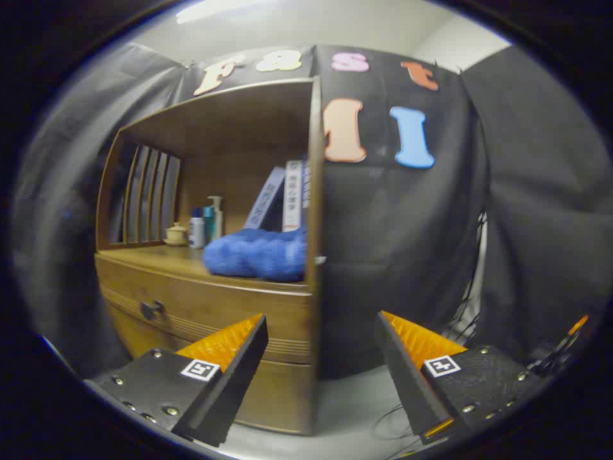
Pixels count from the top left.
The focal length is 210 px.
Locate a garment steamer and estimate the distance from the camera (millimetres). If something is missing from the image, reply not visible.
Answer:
not visible
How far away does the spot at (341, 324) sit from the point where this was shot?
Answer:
705 mm
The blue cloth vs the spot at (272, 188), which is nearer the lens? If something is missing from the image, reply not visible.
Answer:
the blue cloth
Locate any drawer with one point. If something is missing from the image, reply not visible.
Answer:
(196, 314)
